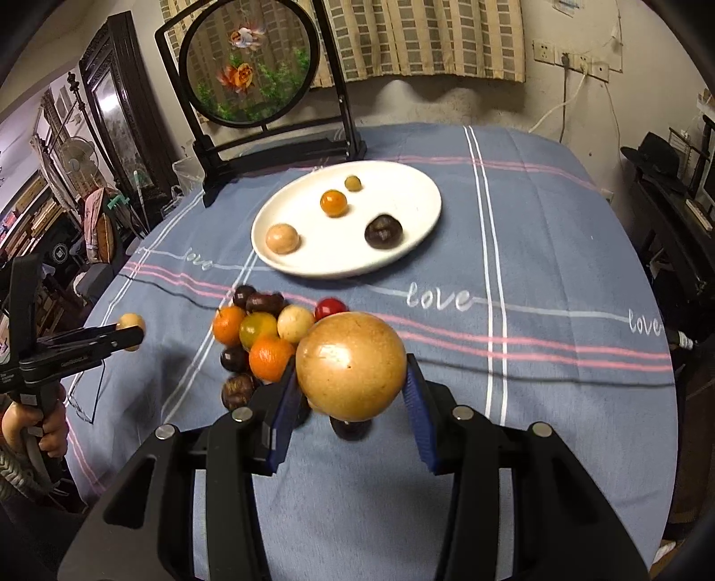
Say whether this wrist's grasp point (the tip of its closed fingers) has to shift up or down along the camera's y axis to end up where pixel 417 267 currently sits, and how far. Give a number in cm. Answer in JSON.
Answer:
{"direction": "up", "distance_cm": 6.3}

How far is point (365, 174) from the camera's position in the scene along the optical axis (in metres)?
0.415

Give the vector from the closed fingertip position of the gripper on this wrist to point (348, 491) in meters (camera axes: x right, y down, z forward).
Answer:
(-0.005, 0.112, 0.036)

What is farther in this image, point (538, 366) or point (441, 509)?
point (538, 366)

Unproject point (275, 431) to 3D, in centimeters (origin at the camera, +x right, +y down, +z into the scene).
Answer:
(-2.3, 4.1, 7.0)

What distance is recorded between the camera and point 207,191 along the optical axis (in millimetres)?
528

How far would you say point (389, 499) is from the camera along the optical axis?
0.156m

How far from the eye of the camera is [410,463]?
172mm

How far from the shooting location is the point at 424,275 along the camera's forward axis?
0.926 ft

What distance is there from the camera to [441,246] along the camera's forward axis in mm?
299

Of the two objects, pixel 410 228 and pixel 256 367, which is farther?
pixel 410 228

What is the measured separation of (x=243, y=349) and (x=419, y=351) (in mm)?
167

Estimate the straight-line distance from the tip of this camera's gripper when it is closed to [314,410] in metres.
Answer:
0.114

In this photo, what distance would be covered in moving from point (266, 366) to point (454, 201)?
306 millimetres

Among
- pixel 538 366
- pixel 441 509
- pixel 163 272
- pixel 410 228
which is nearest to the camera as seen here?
pixel 441 509

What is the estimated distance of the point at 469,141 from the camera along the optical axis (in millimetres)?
438

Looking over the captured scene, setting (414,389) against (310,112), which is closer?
(414,389)

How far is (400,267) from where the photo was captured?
11.75 inches

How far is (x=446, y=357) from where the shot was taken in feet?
0.721

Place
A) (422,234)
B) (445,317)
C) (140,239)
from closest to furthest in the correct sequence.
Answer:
1. (445,317)
2. (422,234)
3. (140,239)

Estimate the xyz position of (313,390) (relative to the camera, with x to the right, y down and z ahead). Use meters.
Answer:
(-0.015, 0.038, 0.099)

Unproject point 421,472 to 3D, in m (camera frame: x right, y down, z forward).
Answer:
(0.050, 0.133, 0.166)

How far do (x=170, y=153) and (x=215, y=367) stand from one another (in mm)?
1623

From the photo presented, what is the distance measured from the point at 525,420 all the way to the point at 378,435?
117 millimetres

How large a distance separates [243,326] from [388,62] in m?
1.025

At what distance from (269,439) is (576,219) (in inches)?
16.03

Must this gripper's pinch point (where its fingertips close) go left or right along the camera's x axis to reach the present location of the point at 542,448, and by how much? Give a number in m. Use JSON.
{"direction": "right", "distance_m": 0.051}
